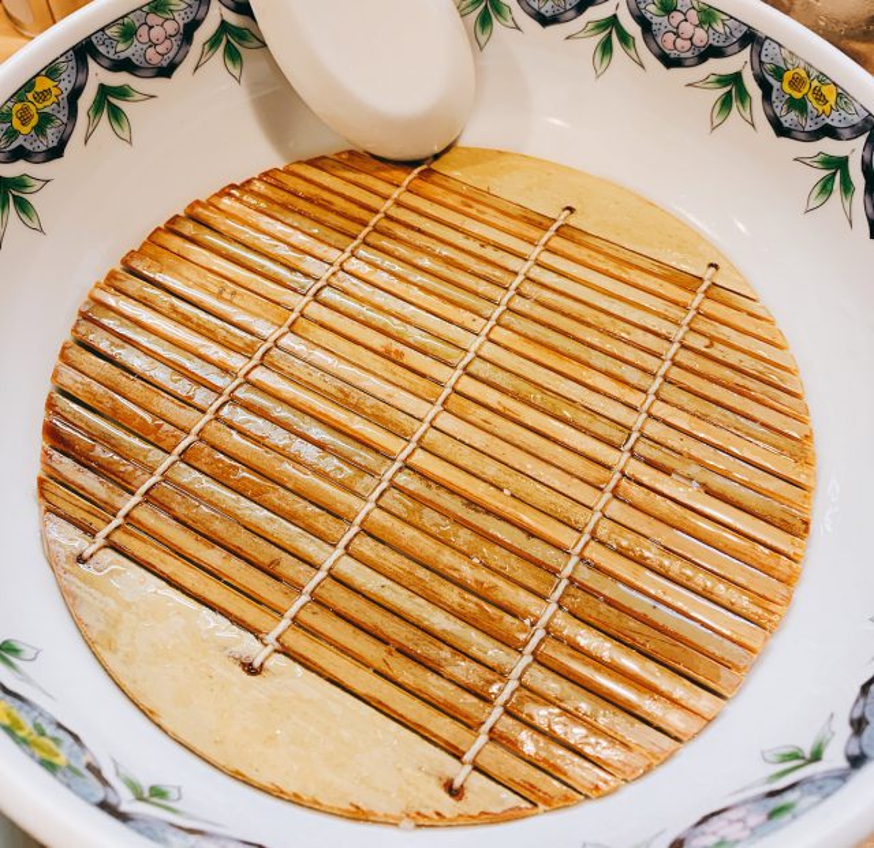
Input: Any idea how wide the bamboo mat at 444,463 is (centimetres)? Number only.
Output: 15.5
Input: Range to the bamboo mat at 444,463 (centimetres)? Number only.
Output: 25.6
